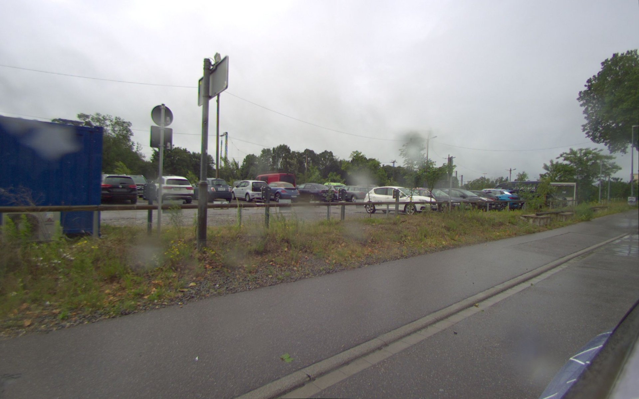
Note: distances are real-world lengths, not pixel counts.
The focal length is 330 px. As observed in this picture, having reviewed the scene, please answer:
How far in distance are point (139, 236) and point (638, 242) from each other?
49.5 feet

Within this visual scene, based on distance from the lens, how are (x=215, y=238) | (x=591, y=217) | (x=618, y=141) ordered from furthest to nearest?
(x=618, y=141), (x=591, y=217), (x=215, y=238)

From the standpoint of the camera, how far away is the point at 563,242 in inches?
404

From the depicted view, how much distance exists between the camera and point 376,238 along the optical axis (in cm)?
808

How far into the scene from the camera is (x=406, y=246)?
7.78 m

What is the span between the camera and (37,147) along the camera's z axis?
21.0 ft

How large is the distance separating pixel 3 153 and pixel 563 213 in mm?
22060

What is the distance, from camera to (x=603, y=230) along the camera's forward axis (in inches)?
567

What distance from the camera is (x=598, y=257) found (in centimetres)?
806

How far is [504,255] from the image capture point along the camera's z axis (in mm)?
7606

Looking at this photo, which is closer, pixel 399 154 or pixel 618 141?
pixel 399 154

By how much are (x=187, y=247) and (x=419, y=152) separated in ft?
32.5

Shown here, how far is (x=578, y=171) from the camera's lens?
1427 inches

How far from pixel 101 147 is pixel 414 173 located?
31.9ft

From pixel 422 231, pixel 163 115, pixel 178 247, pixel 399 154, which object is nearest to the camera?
pixel 178 247

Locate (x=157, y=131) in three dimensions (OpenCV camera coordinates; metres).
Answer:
(-3.15, -1.23, 6.60)

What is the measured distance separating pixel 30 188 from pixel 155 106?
2791 mm

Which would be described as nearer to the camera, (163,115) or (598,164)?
(163,115)

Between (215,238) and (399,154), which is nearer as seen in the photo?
(215,238)

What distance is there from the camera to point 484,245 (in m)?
8.82

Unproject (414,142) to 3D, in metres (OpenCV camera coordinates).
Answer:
(3.71, -1.92, 12.39)

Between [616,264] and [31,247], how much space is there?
10.9 m

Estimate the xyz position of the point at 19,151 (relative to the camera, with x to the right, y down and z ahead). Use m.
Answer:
(-5.58, -0.80, 6.23)
